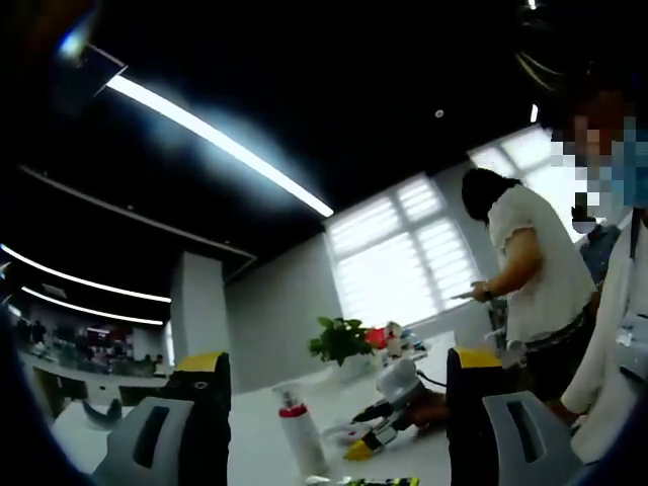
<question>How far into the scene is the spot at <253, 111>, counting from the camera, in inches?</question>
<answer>64.6 in</answer>
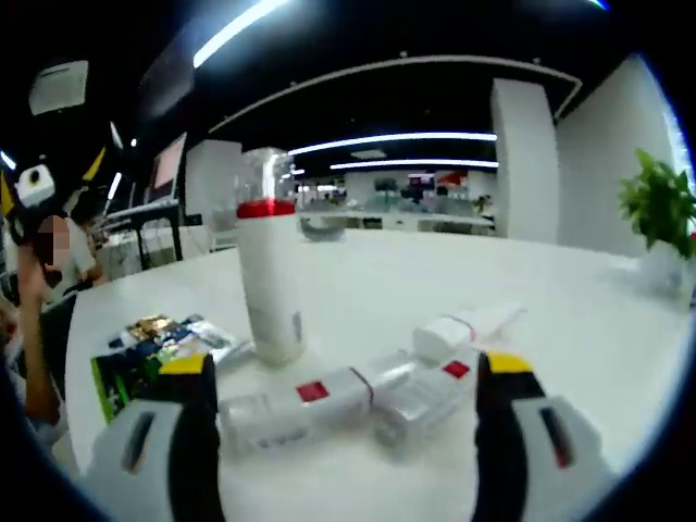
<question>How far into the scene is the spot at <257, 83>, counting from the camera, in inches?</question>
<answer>94.4 in</answer>
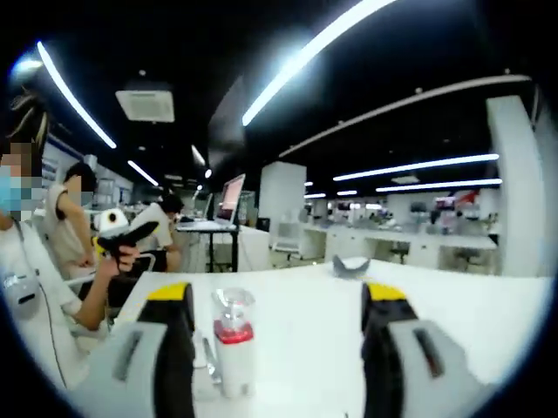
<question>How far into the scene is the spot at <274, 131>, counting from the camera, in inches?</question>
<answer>144.3 in</answer>
